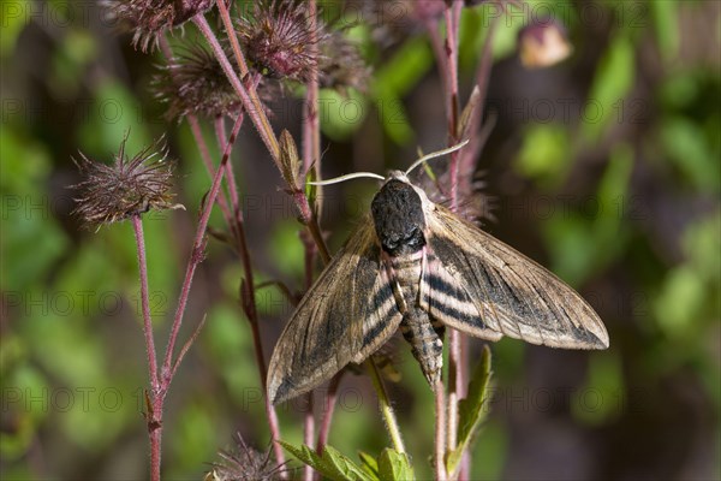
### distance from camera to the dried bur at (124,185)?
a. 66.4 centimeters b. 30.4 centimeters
b.

